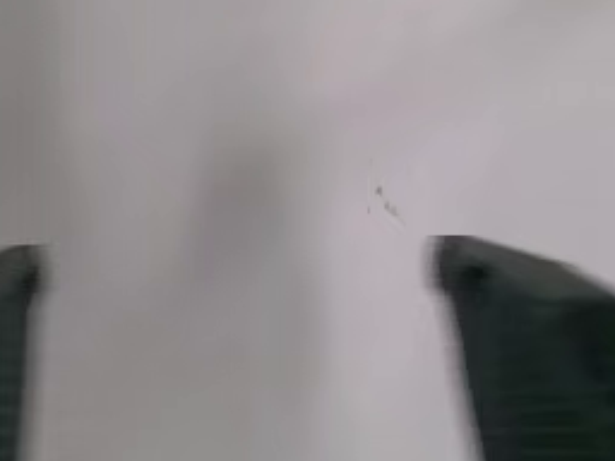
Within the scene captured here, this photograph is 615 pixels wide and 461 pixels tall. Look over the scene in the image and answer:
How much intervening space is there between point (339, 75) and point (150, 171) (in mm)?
47

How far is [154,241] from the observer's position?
0.495ft

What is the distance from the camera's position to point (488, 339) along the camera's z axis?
9.4 centimetres

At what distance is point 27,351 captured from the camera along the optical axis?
97mm

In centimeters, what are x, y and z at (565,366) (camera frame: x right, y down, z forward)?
(2.0, 1.1, 7.7)

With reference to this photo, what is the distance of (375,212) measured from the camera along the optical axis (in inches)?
6.71

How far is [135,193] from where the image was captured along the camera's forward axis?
0.156m

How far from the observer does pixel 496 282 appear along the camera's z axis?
0.305 ft

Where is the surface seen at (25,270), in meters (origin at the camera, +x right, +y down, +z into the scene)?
(-0.029, 0.004, 0.095)

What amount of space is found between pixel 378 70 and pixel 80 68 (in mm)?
59

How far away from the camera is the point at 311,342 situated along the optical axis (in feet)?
0.482

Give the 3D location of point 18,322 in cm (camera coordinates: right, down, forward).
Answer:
(-2.8, 0.9, 9.0)

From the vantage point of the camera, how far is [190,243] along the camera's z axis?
6.03 inches

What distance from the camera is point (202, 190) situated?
16.1 cm
